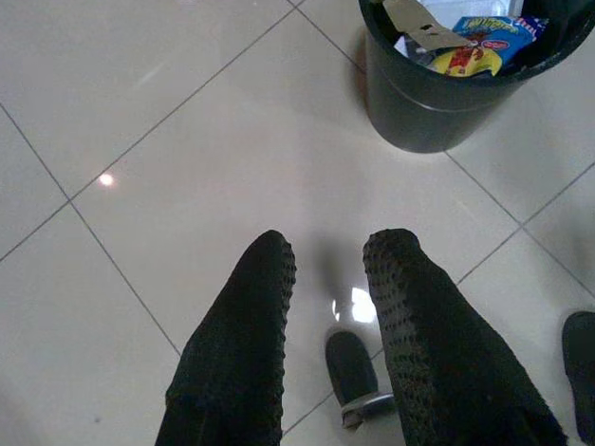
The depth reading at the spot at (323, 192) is 66.8 cm.
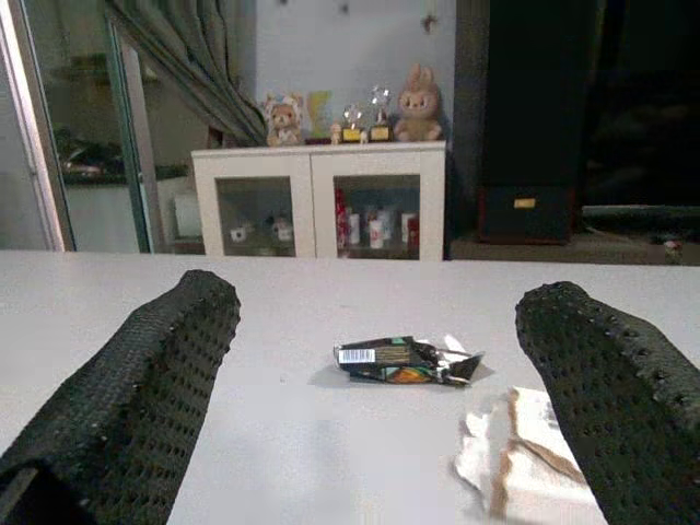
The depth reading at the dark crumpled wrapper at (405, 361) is 35.1 cm.
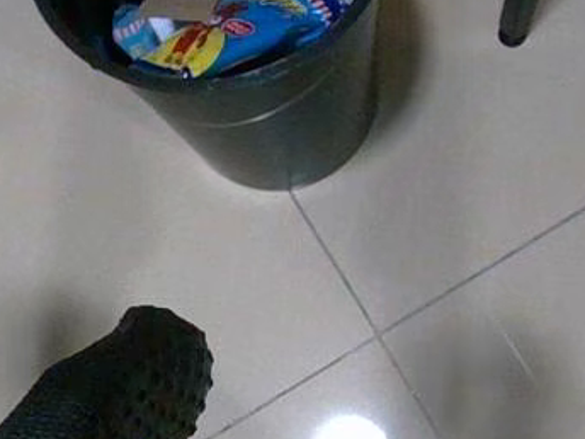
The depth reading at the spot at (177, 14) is 53.3 cm.
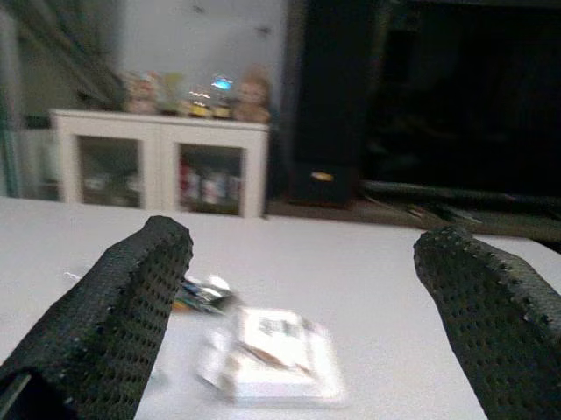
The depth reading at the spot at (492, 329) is 7.2 cm.
